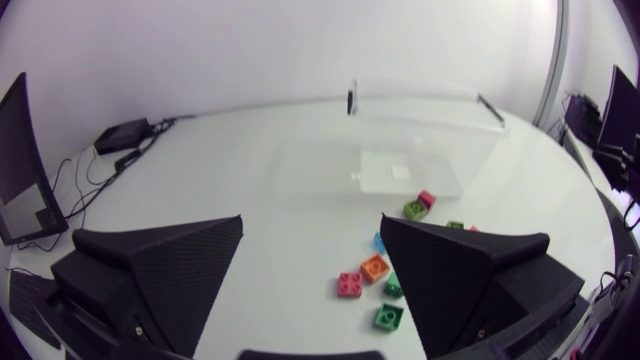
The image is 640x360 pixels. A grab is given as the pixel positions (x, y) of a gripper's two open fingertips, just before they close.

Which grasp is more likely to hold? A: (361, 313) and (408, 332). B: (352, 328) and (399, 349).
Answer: A

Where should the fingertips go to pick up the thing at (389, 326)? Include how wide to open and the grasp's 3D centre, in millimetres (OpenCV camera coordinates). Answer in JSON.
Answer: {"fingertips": [[368, 313], [405, 323]], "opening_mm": 55, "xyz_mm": [102, 207, 238]}

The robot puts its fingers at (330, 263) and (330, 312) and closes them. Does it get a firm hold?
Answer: No

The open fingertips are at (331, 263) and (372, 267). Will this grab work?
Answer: No

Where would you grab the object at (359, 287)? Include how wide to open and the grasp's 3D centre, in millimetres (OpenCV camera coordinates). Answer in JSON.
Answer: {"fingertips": [[349, 262], [351, 312]], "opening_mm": 78, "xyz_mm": [56, 173, 281]}

